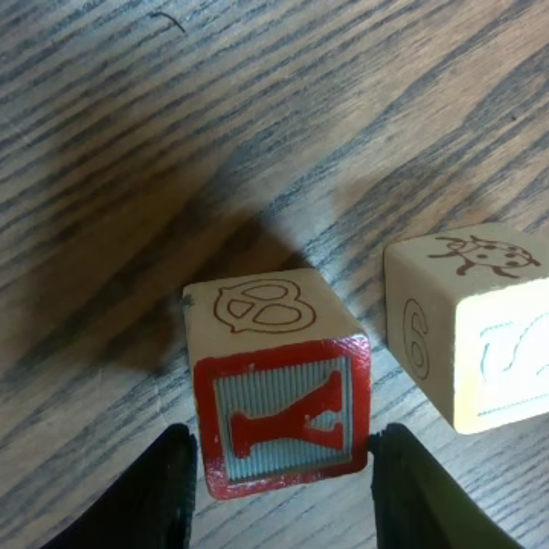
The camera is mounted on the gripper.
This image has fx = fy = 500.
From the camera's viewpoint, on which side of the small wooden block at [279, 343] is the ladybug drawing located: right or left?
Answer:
right
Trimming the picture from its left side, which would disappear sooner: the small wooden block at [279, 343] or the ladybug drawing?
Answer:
the small wooden block
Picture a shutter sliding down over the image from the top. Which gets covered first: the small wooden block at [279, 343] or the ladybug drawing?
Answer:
the ladybug drawing
